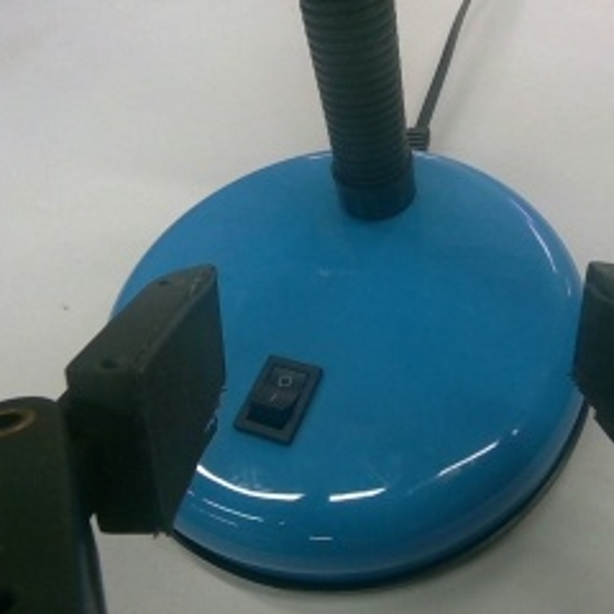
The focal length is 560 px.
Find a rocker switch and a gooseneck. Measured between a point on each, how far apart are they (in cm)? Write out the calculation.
Rocker switch: at (282, 395), depth ≈ 13.3 cm
Gooseneck: at (364, 106), depth ≈ 14.3 cm
Offset across the image ≈ 7.6 cm
Depth offset = 14.3 - 13.3 = 1.0 cm
Total distance = sqrt(offset across the image^2 + depth offset^2) = sqrt(7.6^2 + 1.0^2) = 7.7 cm
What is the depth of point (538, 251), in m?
0.155
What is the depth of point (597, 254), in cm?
18.2
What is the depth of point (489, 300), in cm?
14.7
